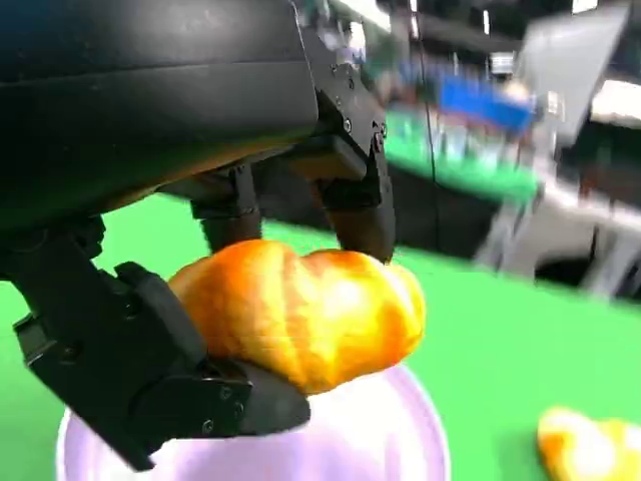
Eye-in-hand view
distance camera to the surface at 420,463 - 8.7 in
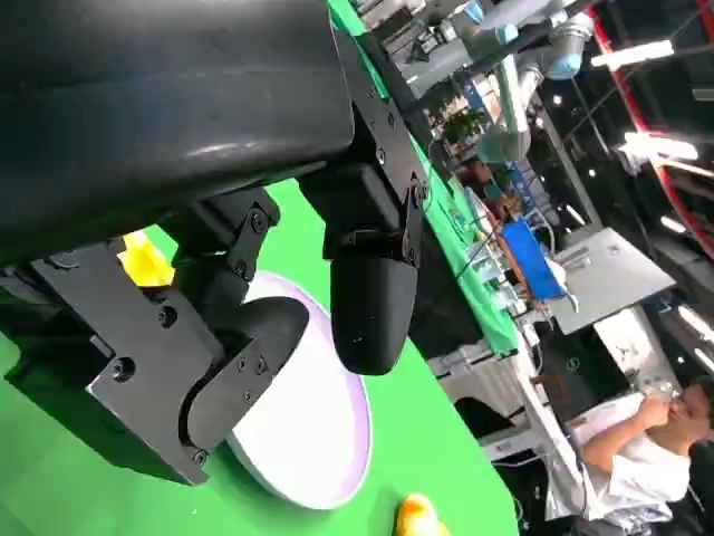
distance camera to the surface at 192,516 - 9.7 in
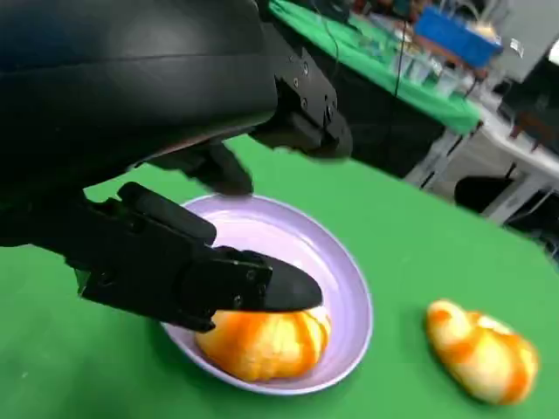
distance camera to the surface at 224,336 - 8.8 in
